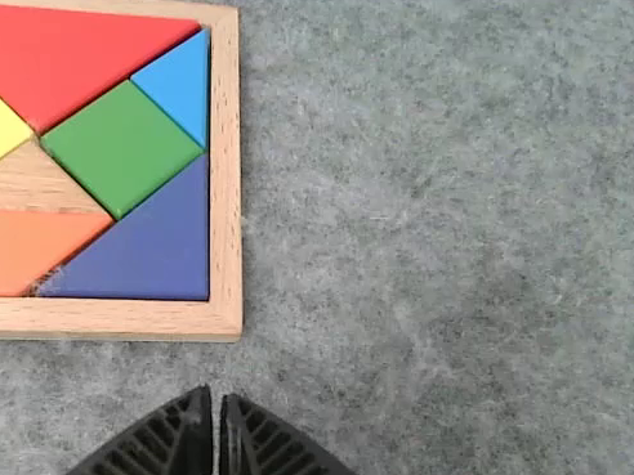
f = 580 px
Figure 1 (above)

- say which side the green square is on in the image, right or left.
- left
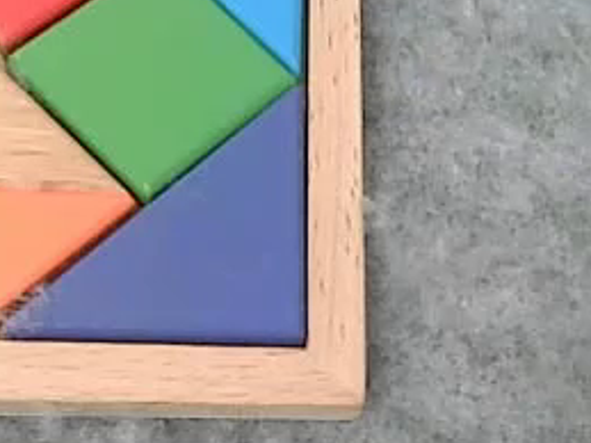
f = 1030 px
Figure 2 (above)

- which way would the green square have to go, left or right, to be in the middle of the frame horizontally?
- right
